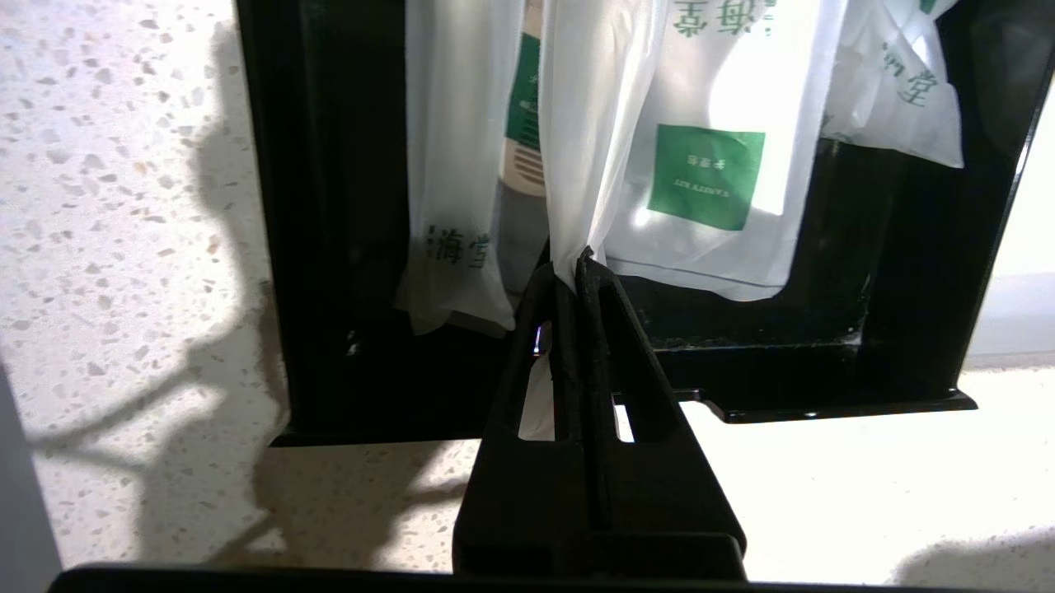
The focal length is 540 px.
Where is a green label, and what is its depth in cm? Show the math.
Location: (709, 172)
Endpoints: (654, 170), (755, 183)
Size in the image = sqrt((755 - 654)^2 + (183 - 170)^2) = 102 px
True size: about 2.9 cm
Distance from the camera = focal length * true size / size in the image = 540 * 2.9 / 102 = 15.4 cm
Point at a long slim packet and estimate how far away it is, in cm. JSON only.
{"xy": [593, 123], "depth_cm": 13.3}
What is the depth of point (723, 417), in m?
0.16
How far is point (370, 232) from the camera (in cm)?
17.9
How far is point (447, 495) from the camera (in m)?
0.22
